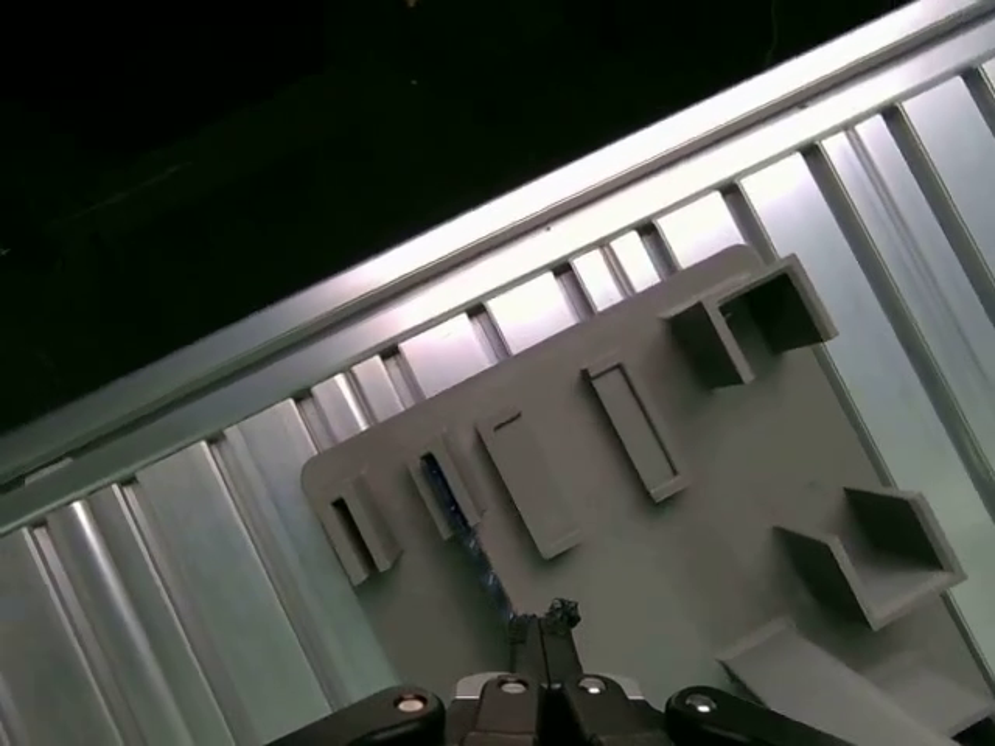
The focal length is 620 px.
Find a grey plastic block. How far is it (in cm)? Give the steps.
Location: (775, 310)
Opposite edges: (689, 358), (814, 291)
Apparent size = √((814 - 689)² + (358 - 291)²) = 142 px
Physical size ≈ 5.0 cm
Distance = focal length · physical size / apparent size = 620 · 5.0 / 142 = 21.8 cm
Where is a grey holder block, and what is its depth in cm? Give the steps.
Location: (872, 574)
Opposite edges: (810, 588), (935, 518)
Apparent size = √((935 - 810)² + (588 - 518)²) = 143 px
Physical size ≈ 5.1 cm
Distance = focal length · physical size / apparent size = 620 · 5.1 / 143 = 22.1 cm
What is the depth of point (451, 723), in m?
0.12
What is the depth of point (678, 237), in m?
0.26
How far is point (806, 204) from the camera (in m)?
0.26
